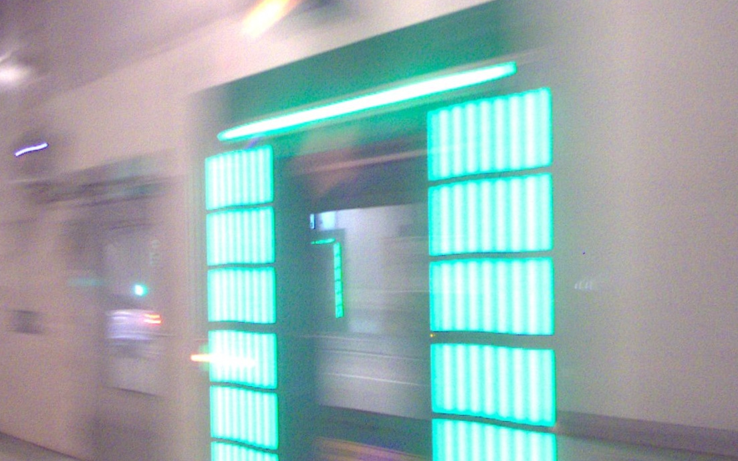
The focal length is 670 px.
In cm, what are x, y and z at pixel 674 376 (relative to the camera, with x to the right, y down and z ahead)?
(114, 54, 268)

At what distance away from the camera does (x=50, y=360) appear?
5.40m

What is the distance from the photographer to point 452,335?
3.61 metres

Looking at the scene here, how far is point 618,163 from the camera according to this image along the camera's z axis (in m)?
2.85

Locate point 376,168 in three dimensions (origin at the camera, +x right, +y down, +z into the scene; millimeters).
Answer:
(29, -349, 3942)

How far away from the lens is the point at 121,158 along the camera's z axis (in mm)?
4506

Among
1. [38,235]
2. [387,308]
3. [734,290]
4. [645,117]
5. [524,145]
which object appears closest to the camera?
[734,290]

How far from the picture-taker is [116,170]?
4.51m

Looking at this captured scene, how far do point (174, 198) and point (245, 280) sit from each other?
84 centimetres

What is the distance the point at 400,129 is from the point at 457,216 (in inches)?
22.2

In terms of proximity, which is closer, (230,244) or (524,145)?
(524,145)

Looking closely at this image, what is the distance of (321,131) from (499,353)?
1510 millimetres

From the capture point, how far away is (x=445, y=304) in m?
3.65

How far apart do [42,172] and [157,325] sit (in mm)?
1770

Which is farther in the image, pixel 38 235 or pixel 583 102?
pixel 38 235

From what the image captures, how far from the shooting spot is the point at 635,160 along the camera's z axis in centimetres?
282

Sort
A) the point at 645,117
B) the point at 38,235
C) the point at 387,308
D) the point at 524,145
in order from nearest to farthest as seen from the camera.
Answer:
1. the point at 645,117
2. the point at 524,145
3. the point at 387,308
4. the point at 38,235

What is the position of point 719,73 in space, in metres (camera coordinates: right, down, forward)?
(1.24, -0.54, 2.66)

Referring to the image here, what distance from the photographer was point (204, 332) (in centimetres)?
421

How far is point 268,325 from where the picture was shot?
152 inches

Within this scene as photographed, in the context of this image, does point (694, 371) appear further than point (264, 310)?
No

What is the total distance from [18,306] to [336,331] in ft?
11.6

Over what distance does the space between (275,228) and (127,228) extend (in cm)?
148
